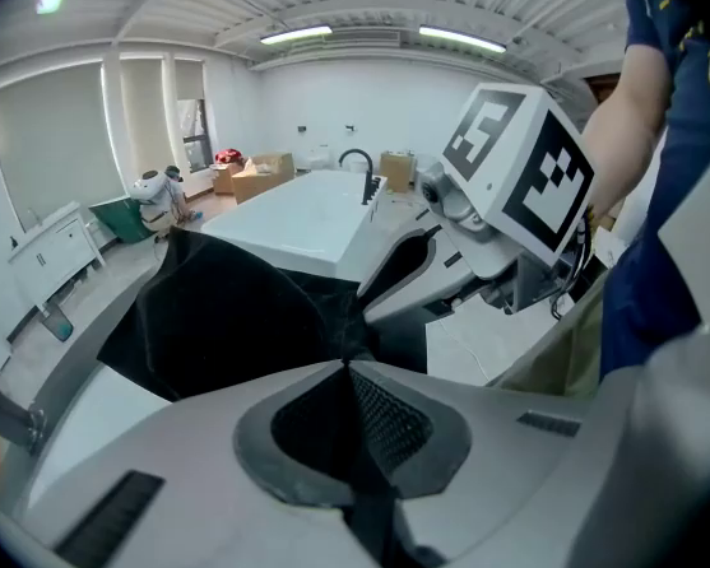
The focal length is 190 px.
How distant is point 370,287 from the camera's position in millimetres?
184

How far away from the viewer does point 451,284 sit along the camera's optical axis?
4.56 inches

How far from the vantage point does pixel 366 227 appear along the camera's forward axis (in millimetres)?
1084

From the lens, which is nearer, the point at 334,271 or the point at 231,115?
the point at 334,271

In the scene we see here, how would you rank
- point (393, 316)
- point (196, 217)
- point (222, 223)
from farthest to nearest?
point (196, 217)
point (222, 223)
point (393, 316)

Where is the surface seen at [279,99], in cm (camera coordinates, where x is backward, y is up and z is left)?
(-307.0, 417.9, 166.5)

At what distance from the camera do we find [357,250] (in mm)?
928

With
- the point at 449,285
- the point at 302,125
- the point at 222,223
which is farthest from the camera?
the point at 302,125

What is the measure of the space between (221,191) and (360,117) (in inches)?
125.06

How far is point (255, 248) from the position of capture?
2.340ft

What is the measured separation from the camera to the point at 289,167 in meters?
2.518

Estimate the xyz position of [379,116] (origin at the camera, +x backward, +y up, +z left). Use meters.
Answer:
(-3.144, 3.444, -0.549)

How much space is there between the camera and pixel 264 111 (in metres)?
3.257

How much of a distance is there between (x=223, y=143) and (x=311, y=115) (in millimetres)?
2007

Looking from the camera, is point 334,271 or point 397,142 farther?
point 397,142

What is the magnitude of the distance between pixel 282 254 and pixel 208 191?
3.880 meters

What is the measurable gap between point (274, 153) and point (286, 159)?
19.2 centimetres

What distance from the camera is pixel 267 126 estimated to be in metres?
3.505

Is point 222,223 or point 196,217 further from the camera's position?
point 196,217

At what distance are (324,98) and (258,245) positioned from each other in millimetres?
4446

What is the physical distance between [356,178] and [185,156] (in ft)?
10.760

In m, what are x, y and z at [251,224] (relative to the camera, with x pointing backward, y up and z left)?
(-0.853, 0.292, 0.513)

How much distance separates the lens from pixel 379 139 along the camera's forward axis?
3.464m
